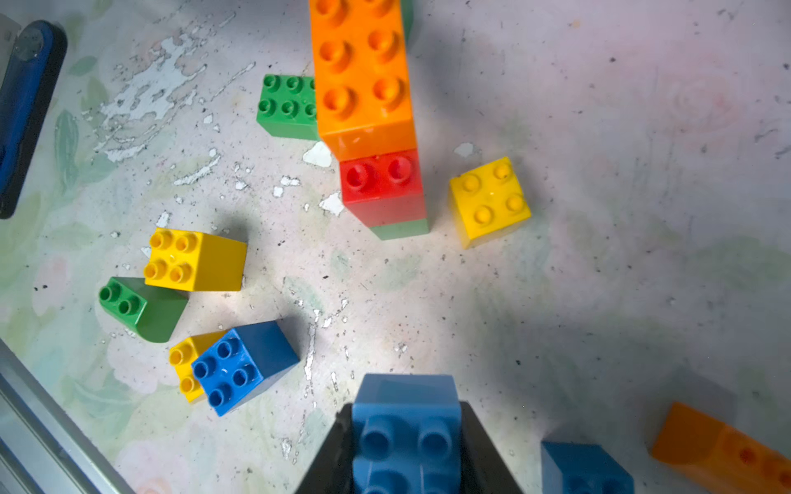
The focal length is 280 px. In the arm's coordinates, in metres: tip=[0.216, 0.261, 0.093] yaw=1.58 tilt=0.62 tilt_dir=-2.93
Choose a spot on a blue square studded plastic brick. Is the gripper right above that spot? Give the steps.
Blue square studded plastic brick: at (406, 432)
Going straight down, the gripper lands at: (401, 414)
Error right in the picture ≈ 0.004 m
Error up in the picture ≈ 0.002 m
Picture right, in the arm's axes = (cos(yaw), sin(yaw)) = (cos(1.58), sin(1.58)) = (-0.009, 1.000)
Picture up, in the arm's axes = (-sin(yaw), cos(yaw)) = (-1.000, -0.009)
Move = error right · picture right + error up · picture up = 0.004 · (-0.009, 1.000) + 0.002 · (-1.000, -0.009) = (-0.002, 0.004) m
New position = tip + move = (0.216, 0.261) + (-0.002, 0.004) = (0.214, 0.265) m
Length of the move = √((-0.002)² + 0.004²) = 0.004 m
Lined up (within 0.02 m)? 0.004 < 0.02, so yes
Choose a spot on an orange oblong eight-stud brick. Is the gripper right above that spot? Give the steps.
Orange oblong eight-stud brick: at (363, 72)
Going straight down, the gripper lands at: (401, 414)
Error right in the picture ≈ -0.010 m
Error up in the picture ≈ 0.104 m
Picture right, in the arm's axes = (cos(yaw), sin(yaw)) = (cos(1.58), sin(1.58)) = (-0.009, 1.000)
Picture up, in the arm's axes = (-sin(yaw), cos(yaw)) = (-1.000, -0.009)
Move = error right · picture right + error up · picture up = -0.010 · (-0.009, 1.000) + 0.104 · (-1.000, -0.009) = (-0.104, -0.011) m
New position = tip + move = (0.216, 0.261) + (-0.104, -0.011) = (0.112, 0.250) m
Length of the move = √((-0.104)² + (-0.011)²) = 0.105 m
Lined up (within 0.02 m)? 0.105 ≥ 0.02, so no
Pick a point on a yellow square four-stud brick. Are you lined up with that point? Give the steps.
Yellow square four-stud brick: at (489, 199)
Going straight down, the gripper lands at: (401, 414)
Error right in the picture ≈ 0.039 m
Error up in the picture ≈ 0.084 m
Picture right, in the arm's axes = (cos(yaw), sin(yaw)) = (cos(1.58), sin(1.58)) = (-0.009, 1.000)
Picture up, in the arm's axes = (-sin(yaw), cos(yaw)) = (-1.000, -0.009)
Move = error right · picture right + error up · picture up = 0.039 · (-0.009, 1.000) + 0.084 · (-1.000, -0.009) = (-0.084, 0.038) m
New position = tip + move = (0.216, 0.261) + (-0.084, 0.038) = (0.132, 0.299) m
Length of the move = √((-0.084)² + 0.038²) = 0.092 m
Lined up (within 0.02 m)? 0.092 ≥ 0.02, so no
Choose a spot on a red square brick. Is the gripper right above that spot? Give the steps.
Red square brick: at (382, 188)
Going straight down, the gripper lands at: (401, 414)
Error right in the picture ≈ -0.007 m
Error up in the picture ≈ 0.075 m
Picture right, in the arm's axes = (cos(yaw), sin(yaw)) = (cos(1.58), sin(1.58)) = (-0.009, 1.000)
Picture up, in the arm's axes = (-sin(yaw), cos(yaw)) = (-1.000, -0.009)
Move = error right · picture right + error up · picture up = -0.007 · (-0.009, 1.000) + 0.075 · (-1.000, -0.009) = (-0.075, -0.008) m
New position = tip + move = (0.216, 0.261) + (-0.075, -0.008) = (0.141, 0.253) m
Length of the move = √((-0.075)² + (-0.008)²) = 0.075 m
Lined up (within 0.02 m)? 0.075 ≥ 0.02, so no
